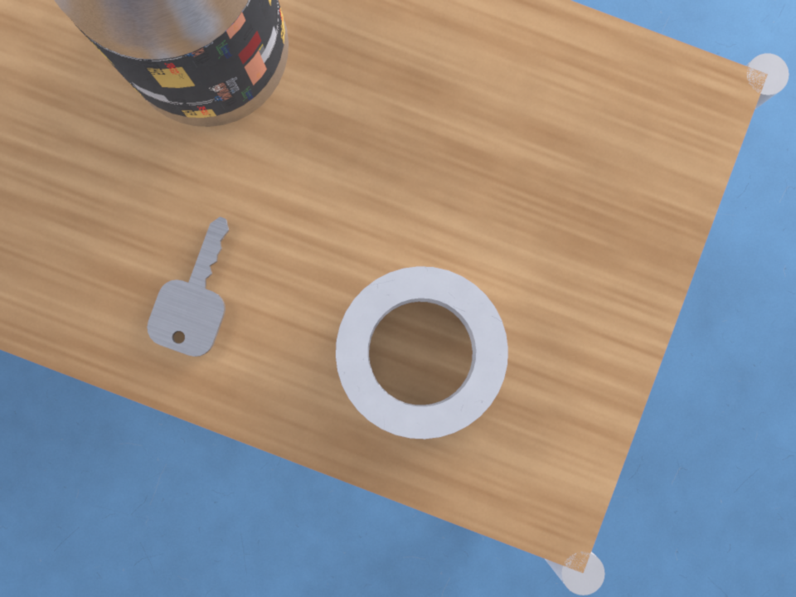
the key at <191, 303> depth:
16 inches
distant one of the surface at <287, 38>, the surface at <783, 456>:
the surface at <783, 456>
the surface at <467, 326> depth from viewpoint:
16 inches
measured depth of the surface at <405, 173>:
16 inches
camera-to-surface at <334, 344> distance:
16 inches
